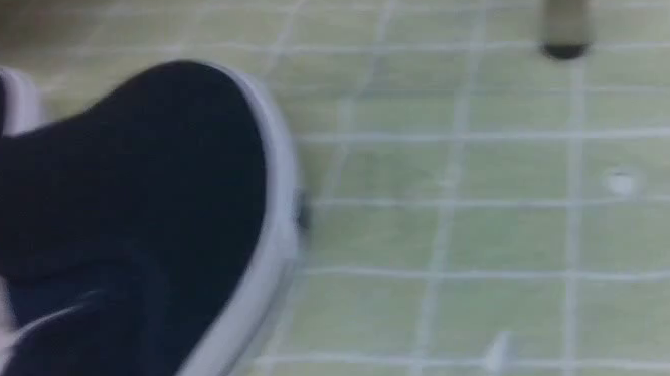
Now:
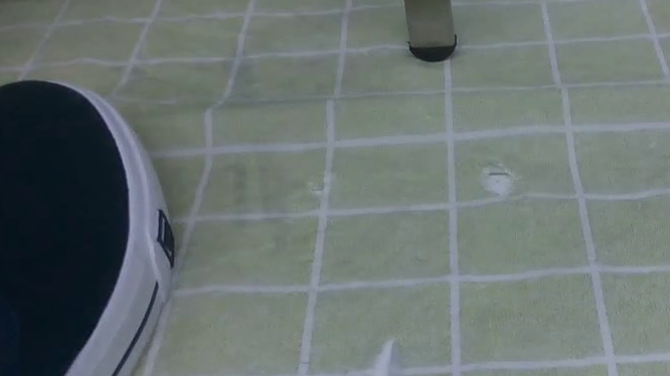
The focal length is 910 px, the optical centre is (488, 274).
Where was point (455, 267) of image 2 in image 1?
[573, 264]
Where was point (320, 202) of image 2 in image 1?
[445, 192]
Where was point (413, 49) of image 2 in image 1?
[547, 47]
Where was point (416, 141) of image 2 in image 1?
[542, 137]
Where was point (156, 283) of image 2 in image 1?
[288, 260]
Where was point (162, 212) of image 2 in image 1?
[301, 193]
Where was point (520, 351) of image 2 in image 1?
[633, 352]
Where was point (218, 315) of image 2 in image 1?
[343, 294]
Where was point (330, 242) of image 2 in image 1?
[452, 232]
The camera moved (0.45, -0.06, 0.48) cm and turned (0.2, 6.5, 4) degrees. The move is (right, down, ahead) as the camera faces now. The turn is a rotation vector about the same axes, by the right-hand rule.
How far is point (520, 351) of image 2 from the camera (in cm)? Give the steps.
Same point in image 1: (633, 352)
Lens distortion: small
Corrected for the turn = (633, 352) rotated by (-0.2, -6.5, -4) degrees = (534, 348)
Parallax in x = 534 - 520 = 14 px
Pixels from centre = 534 - 488 = 46 px
Depth = (focal length · move right - pixels from centre · move ahead) / parallax = (910 · 0.45 - 46 · 0.48) / 14 = (409.5 - 22.08) / 14 = 387.42 / 14 = 27.7 cm
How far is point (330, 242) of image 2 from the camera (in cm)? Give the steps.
Same point in image 1: (452, 232)
Lens distortion: small
Corrected for the turn = (452, 232) rotated by (-0.2, -6.5, -4) degrees = (345, 241)
Parallax in x = 345 - 330 = 15 px
Pixels from centre = 345 - 488 = -143 px
Depth = (focal length · move right - pixels from centre · move ahead) / parallax = (910 · 0.45 - (-143) · 0.48) / 15 = (409.5 - (-68.64)) / 15 = 478.14 / 15 = 31.9 cm
